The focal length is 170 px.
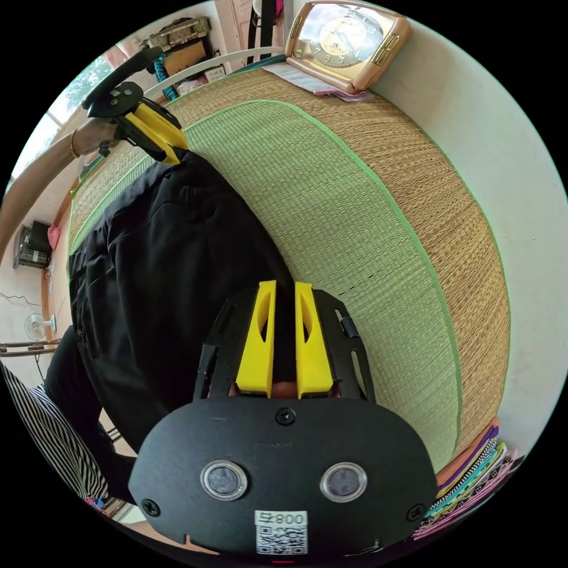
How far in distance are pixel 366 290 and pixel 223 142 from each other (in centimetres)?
31.6

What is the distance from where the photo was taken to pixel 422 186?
193 mm

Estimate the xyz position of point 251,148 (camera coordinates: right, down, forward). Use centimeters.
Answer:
(-5.6, -21.5, 20.1)

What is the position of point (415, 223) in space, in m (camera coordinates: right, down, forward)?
(0.185, -0.093, 0.190)

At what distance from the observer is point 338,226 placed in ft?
0.63

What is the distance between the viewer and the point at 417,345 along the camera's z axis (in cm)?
18.1

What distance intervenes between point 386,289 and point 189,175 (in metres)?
0.31

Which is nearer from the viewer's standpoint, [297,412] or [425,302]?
[297,412]

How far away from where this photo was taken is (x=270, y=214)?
0.636 ft

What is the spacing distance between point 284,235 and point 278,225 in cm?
1.5

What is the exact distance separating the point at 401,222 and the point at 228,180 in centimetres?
24.8

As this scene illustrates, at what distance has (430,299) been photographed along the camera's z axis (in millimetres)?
183

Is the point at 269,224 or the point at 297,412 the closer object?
the point at 297,412

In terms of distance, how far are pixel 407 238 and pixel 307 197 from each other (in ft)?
0.48

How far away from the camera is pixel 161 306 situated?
0.18 m

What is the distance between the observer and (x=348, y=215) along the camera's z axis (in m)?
0.19

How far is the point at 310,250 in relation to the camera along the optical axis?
0.626ft

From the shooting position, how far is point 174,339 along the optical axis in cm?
17.7

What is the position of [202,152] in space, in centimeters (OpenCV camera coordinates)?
(-14.2, -22.5, 20.2)

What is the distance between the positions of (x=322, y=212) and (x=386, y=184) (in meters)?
0.12
